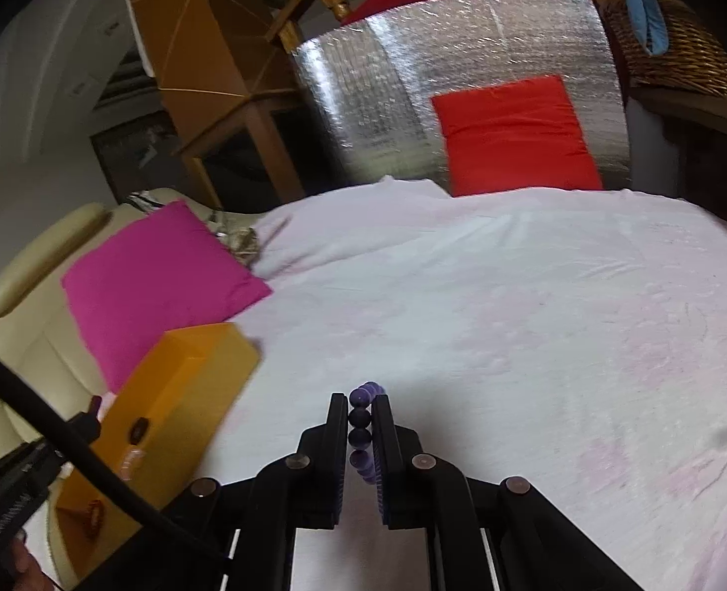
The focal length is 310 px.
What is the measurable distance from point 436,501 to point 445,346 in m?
0.231

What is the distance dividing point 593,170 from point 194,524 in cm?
87.9

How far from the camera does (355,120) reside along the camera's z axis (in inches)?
35.52

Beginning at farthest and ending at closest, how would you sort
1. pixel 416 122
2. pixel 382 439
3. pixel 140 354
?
1. pixel 416 122
2. pixel 140 354
3. pixel 382 439

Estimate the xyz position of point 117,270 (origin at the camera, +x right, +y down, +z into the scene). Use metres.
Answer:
(-0.490, -0.064, 0.463)

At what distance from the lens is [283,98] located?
0.842 m

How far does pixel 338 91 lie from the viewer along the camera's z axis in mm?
845

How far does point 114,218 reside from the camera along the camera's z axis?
2.303 feet

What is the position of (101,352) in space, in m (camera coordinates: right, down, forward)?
(-0.481, 0.092, 0.398)

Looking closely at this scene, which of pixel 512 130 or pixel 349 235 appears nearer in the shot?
pixel 349 235

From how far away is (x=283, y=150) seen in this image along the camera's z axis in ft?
2.815

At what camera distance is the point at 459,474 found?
0.221ft

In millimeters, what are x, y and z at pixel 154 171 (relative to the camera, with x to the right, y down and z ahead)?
(-3078, -1934, 3502)

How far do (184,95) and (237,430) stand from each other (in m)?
1.108

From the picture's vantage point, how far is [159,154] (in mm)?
3358

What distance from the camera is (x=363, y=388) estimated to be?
0.129 m

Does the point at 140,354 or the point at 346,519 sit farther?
the point at 140,354

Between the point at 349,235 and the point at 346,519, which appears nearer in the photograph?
the point at 346,519

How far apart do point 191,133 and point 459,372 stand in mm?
1136

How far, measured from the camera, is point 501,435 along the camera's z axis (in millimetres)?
185

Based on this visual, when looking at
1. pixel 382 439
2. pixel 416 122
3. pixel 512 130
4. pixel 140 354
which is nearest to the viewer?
pixel 382 439

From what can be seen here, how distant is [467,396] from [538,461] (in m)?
0.083

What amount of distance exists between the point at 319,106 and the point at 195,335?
881 millimetres
